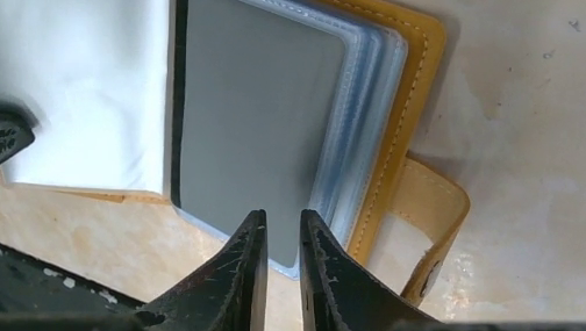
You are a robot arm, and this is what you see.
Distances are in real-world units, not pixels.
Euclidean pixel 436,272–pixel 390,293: 77 millimetres
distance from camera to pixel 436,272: 158 millimetres
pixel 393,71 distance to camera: 128 millimetres
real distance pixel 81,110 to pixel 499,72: 135 millimetres
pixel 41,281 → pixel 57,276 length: 22 millimetres
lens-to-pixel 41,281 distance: 312 millimetres
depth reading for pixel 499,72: 124 millimetres
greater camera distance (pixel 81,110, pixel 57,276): pixel 57,276
